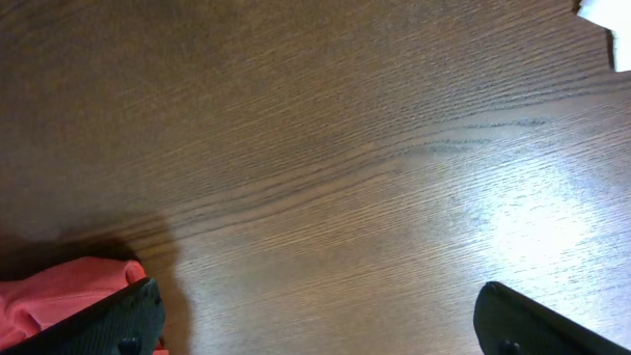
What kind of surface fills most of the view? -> A brown wood-grain surface
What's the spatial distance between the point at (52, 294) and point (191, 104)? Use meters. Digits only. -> 0.176
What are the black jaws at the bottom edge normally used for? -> Gripping and picking up objects
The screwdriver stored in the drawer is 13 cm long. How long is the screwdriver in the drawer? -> 13 cm
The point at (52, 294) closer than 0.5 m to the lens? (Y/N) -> Y
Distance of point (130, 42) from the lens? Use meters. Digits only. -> 0.213
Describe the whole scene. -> A mostly bare brown wood-grain surface fills the view, with a bright patch of reflected light on the right. Some red fabric lies in the lower left corner, and part of something white shows in the upper right corner. Two black gripper fingers reach in from the bottom edge.
